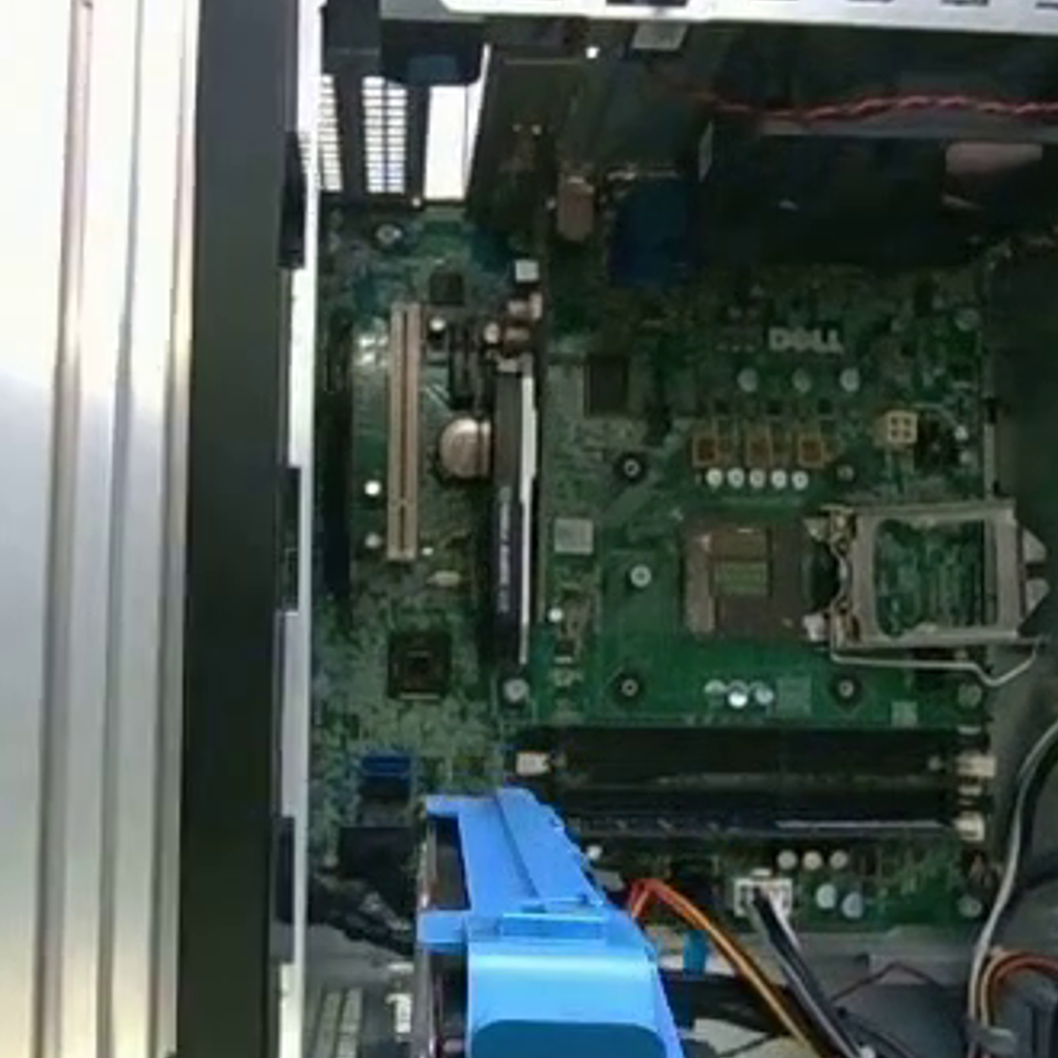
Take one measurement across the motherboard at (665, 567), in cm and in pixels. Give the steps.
True span ≈ 20.7 cm
Edges: (657, 872), (674, 250)
Span in the image = √((674 − 657)² + (872 − 250)²) = 622 px
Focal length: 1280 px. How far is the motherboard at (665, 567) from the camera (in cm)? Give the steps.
Distance = focal length × true span / span in the image = 1280 × 20.7 / 622 = 42.6 cm
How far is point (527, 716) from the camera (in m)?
0.430
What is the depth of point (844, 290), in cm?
44.4
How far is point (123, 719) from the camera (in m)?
0.444
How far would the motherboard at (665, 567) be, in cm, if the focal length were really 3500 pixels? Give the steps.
Distance = focal length × true span / span in the image = 3500 × 20.7 / 622 = 116.5 cm
